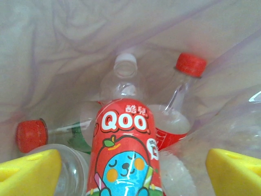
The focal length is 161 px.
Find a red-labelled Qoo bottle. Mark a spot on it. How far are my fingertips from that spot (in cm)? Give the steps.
Where the fingertips would meet: at (133, 157), depth ~ 9.4 cm
Red-labelled Qoo bottle: at (124, 151), depth ~ 12.1 cm
Forward = object depth - fingertip depth = 12.1 - 9.4 = 2.7 cm
Right of the fingertips ~ -0.6 cm
Down from the fingertips ~ 0.6 cm
Total distance = sqrt(forward**2 + right**2 + down**2) = sqrt(2.7**2 + (-0.6)**2 + 0.6**2) = 2.8 cm
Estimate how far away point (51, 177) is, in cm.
8.6
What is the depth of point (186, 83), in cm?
17.9
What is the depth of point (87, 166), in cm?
14.0
